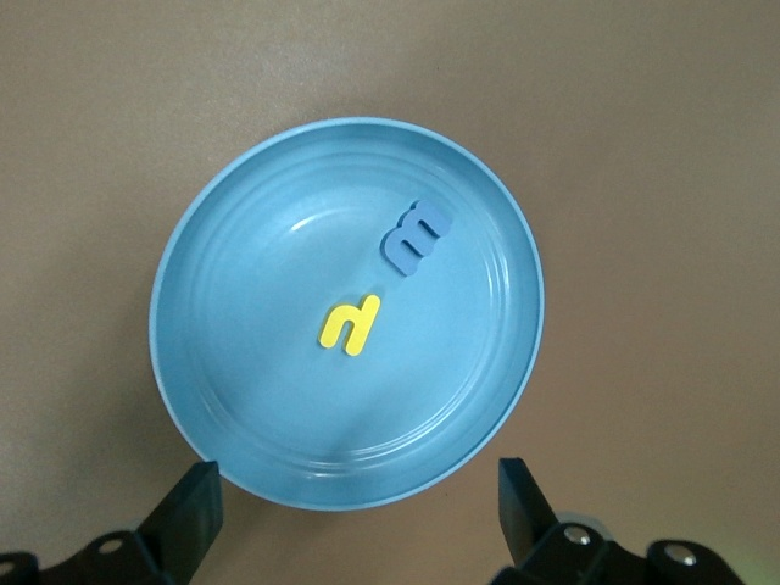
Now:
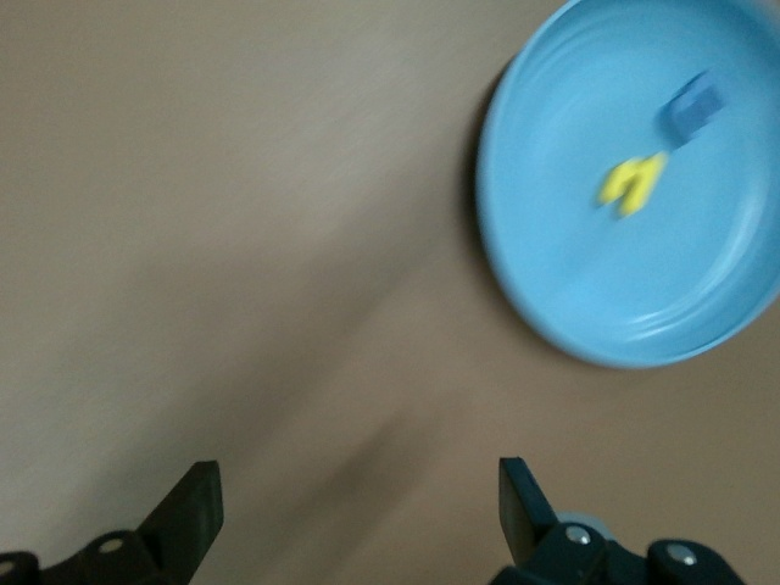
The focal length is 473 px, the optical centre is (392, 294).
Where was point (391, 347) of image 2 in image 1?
[105, 523]
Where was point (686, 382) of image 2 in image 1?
[447, 491]
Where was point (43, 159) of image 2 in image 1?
out of view
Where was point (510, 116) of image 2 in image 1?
[190, 284]
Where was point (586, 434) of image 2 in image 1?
[346, 557]
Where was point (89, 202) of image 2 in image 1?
out of view
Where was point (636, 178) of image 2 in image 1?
[353, 321]
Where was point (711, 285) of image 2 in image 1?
[453, 407]
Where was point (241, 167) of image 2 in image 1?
out of view
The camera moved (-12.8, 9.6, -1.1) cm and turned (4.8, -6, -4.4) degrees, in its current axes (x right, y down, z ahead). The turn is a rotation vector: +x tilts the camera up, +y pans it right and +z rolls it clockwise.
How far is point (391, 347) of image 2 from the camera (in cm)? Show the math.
Match in image 1: (105, 523)
Lens distortion: small
With the camera's turn undone = (105, 523) rotated by (-4.8, 6, 4.4) degrees = (141, 538)
Parallax in x = 141 − 391 = -250 px
Pixels from centre = 141 − 392 = -251 px
Depth = (focal length × move right − pixels from centre × move ahead) / parallax = (473 × (-12.8) − (-251) × (-1.1)) / (-250) = (-6054.4 − 276.1) / (-250) = -6330.5 / (-250) = 25.3 cm
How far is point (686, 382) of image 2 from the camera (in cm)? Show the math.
Match in image 1: (447, 491)
Lens distortion: small
With the camera's turn undone = (447, 491) rotated by (-4.8, 6, 4.4) degrees = (483, 549)
Parallax in x = 483 − 686 = -203 px
Pixels from centre = 483 − 392 = 91 px
Depth = (focal length × move right − pixels from centre × move ahead) / parallax = (473 × (-12.8) − 91 × (-1.1)) / (-203) = (-6054.4 − (-100.1)) / (-203) = -5954.3 / (-203) = 29.3 cm
